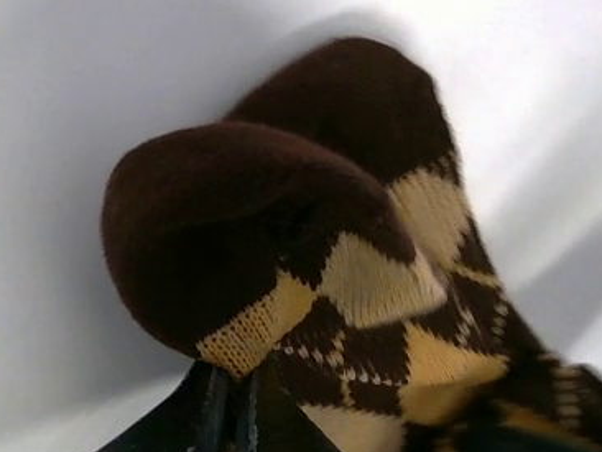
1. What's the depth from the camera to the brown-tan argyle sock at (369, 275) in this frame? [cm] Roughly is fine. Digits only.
13
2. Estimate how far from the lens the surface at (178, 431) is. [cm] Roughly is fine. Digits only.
9
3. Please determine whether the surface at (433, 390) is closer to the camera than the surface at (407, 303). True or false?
false
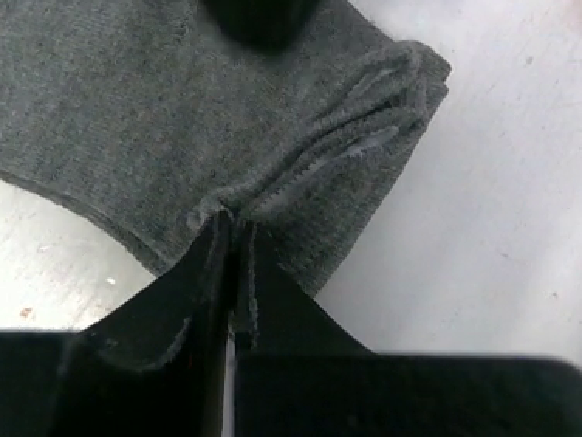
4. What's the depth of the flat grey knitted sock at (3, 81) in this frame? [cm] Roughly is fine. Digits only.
15
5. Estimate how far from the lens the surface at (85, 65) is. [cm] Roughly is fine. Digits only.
16
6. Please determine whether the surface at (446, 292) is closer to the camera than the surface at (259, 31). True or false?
false
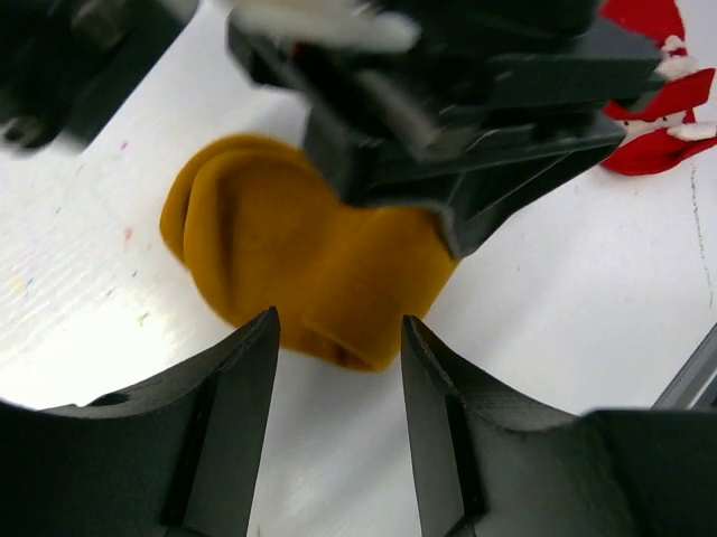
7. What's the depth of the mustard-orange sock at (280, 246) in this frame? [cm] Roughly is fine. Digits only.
20
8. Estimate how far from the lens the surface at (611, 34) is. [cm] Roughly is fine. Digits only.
10
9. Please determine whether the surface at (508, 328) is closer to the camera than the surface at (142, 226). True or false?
false
